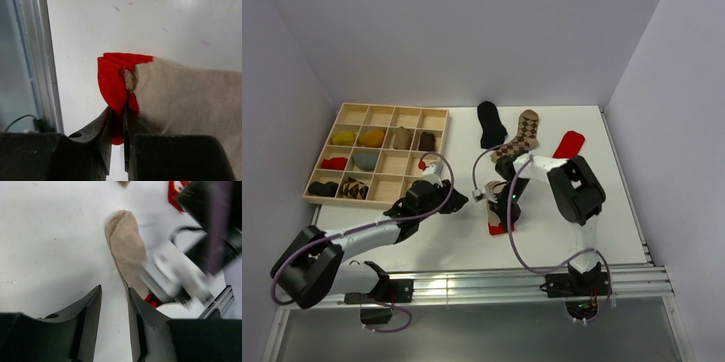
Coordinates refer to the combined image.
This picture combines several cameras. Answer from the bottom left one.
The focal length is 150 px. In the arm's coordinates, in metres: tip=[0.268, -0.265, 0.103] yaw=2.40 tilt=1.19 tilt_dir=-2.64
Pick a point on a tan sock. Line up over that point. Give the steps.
Tan sock: pixel (126, 252)
Where the gripper would land: (79, 293)
Gap right in the image: about 0.076 m
Gap up in the image: about 0.074 m
Image right, in the arm's axes = (cos(yaw), sin(yaw)) = (cos(2.40), sin(2.40)) = (-0.737, 0.675)
Image up, in the arm's axes = (-sin(yaw), cos(yaw)) = (-0.675, -0.737)
Move = gap right * image right + gap up * image up = 0.076 * (-0.737, 0.675) + 0.074 * (-0.675, -0.737) = (-0.106, -0.003) m
New position = tip + move = (0.268, -0.265) + (-0.106, -0.003) = (0.162, -0.268) m
Length of the move = sqrt((-0.106)^2 + (-0.003)^2) = 0.106 m
Lined up already (within 0.02 m)? 0.106 >= 0.02, so no
